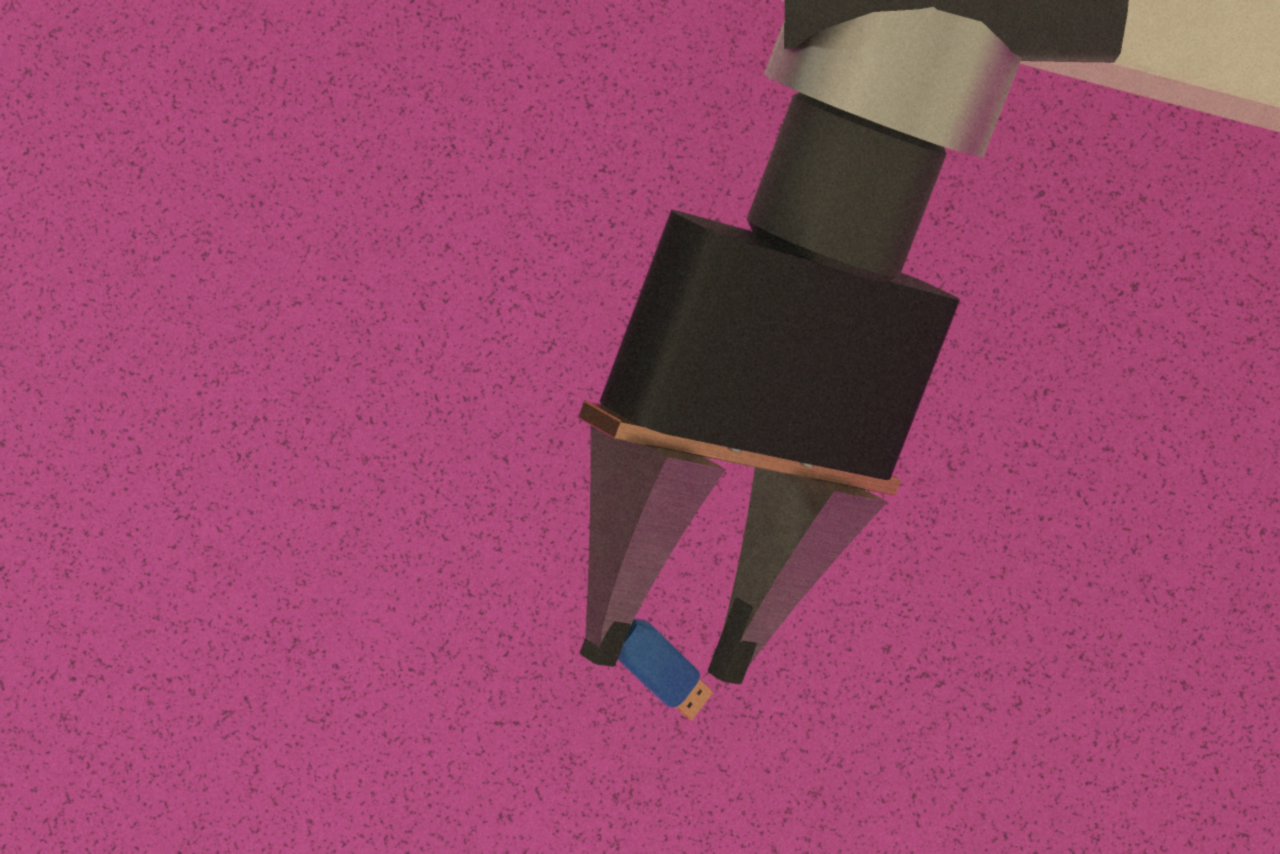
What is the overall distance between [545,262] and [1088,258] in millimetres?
343

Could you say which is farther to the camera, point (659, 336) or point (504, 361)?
point (504, 361)

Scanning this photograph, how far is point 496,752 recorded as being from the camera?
2.13 m

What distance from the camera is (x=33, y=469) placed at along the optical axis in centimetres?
218.0

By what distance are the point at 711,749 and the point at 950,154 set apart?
0.41 metres

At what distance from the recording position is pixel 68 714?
2141 millimetres

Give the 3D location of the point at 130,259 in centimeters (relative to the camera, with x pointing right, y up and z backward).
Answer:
(-32.5, 10.7, -221.3)

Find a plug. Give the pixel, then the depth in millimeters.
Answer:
(663,669), 1117 millimeters

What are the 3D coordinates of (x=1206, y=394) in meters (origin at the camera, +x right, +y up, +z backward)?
(0.353, 0.020, -2.166)

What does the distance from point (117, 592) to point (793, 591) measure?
42.82 inches

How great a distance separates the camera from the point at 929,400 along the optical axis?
2.17m

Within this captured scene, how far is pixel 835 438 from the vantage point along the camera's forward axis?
1.11 meters

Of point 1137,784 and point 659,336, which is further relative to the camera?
point 1137,784

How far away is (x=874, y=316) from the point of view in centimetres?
110.6

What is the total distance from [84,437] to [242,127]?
22.5cm

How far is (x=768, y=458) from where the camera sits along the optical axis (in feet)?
3.63

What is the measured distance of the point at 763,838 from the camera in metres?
2.11

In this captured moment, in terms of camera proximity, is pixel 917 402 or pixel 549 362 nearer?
pixel 917 402
